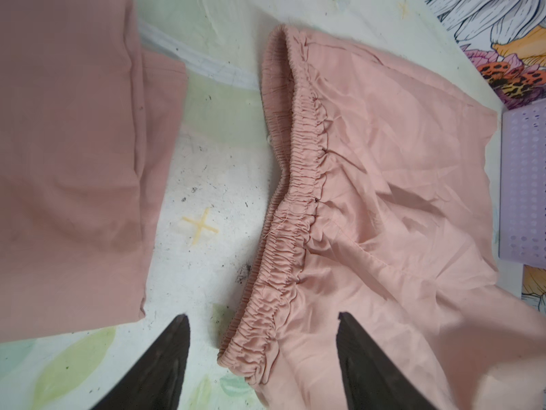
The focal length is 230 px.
The surface at 320,281 appears at a camera distance of 229 mm.
The distance between the lens and the surface at 50,332 is 131 mm.
The estimated distance from the surface at 50,332 to the surface at 248,207 is 154 mm.
